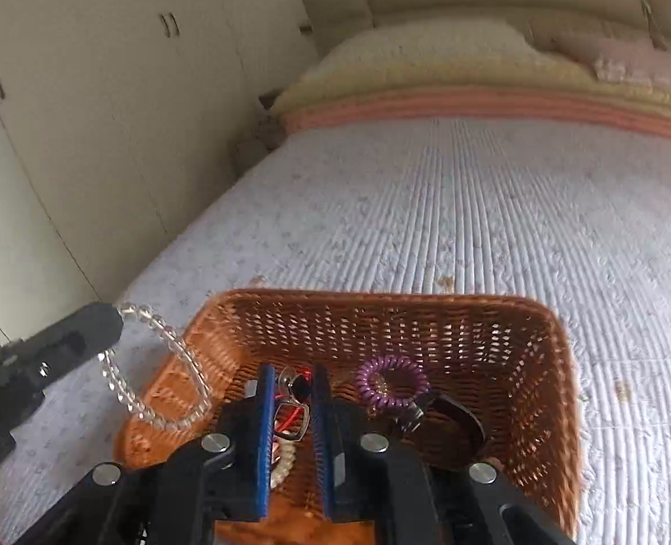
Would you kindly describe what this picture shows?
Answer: A gripper reaches into a brown woven basket of small accessories on a bed, while a clear beaded bracelet hangs from a dark arm at the left.
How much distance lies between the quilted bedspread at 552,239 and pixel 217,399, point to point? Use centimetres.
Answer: 40.9 cm
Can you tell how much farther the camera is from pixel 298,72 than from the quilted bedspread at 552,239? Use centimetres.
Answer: 125.2 cm
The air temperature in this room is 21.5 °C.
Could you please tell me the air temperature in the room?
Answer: 21.5 °C
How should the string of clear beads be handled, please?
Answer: Gently, without stretching it.
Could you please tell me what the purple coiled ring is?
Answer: It looks like a spiral hair tie.
